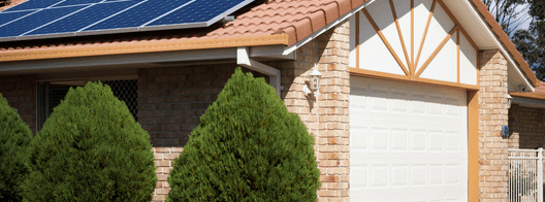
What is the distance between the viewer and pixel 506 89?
48.5 feet

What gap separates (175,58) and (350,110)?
281 centimetres

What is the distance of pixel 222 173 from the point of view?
8.87 meters

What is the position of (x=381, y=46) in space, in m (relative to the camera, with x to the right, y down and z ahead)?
(1.60, -0.80, 12.22)

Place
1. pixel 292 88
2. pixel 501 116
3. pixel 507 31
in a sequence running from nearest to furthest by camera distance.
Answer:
pixel 292 88
pixel 501 116
pixel 507 31

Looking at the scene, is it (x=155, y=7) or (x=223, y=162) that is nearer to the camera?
(x=223, y=162)

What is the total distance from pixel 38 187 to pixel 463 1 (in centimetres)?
748

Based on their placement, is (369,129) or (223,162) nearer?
(223,162)

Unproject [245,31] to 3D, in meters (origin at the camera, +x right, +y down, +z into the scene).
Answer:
(-0.34, -0.87, 10.30)

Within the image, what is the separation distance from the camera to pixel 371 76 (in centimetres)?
1197

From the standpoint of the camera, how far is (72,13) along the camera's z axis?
12.8m

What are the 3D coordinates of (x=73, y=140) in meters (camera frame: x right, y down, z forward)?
(-2.32, 0.46, 9.63)

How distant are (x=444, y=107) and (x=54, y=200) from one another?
7209mm

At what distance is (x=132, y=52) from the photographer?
10.4 metres

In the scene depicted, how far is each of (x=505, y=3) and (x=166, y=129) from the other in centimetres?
2910

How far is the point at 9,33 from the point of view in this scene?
12106 mm

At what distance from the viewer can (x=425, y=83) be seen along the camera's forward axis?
44.2 ft

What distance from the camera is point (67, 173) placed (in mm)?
9595

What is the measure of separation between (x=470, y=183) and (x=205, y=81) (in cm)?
607

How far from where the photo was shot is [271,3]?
37.7ft

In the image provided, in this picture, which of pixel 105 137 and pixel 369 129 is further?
pixel 369 129

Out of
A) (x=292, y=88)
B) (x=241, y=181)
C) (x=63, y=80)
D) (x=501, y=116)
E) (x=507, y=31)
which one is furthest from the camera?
(x=507, y=31)

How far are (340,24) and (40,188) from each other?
13.9 feet
